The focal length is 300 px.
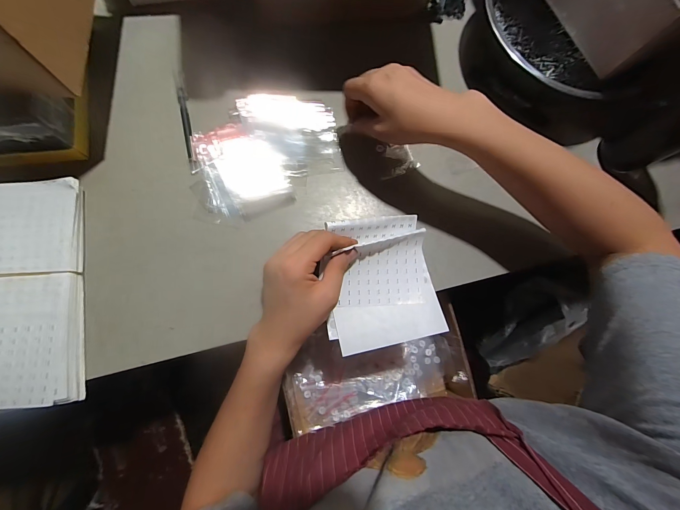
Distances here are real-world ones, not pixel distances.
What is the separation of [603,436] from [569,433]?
0.03 metres

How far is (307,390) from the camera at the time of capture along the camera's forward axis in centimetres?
45.3

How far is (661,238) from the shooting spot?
0.916ft

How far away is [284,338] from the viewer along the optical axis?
0.973 ft

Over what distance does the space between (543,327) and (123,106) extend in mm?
915

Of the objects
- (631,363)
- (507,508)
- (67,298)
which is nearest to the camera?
(507,508)

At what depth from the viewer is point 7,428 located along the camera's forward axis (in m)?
0.71

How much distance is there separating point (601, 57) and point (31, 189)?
0.68 meters

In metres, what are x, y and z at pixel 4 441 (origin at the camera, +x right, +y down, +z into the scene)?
(-0.787, 0.439, 0.711)

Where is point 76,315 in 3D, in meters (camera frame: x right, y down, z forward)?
(-0.280, 0.065, 0.322)

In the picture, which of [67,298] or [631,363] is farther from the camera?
[67,298]

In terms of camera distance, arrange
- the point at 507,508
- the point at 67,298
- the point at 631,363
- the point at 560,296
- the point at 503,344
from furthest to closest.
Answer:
the point at 503,344, the point at 560,296, the point at 67,298, the point at 631,363, the point at 507,508

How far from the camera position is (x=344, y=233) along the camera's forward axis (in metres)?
0.33

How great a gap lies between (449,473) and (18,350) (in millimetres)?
428

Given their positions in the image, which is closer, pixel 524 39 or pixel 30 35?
pixel 30 35

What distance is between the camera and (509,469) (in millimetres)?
224

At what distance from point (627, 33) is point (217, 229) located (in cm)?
51.8

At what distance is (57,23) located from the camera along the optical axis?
274mm

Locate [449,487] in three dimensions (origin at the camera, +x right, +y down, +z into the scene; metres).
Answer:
(0.085, 0.181, 0.235)

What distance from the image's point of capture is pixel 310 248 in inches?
11.44

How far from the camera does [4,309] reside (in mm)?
314

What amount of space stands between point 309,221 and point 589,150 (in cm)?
42.7

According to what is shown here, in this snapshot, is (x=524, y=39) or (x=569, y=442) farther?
(x=524, y=39)
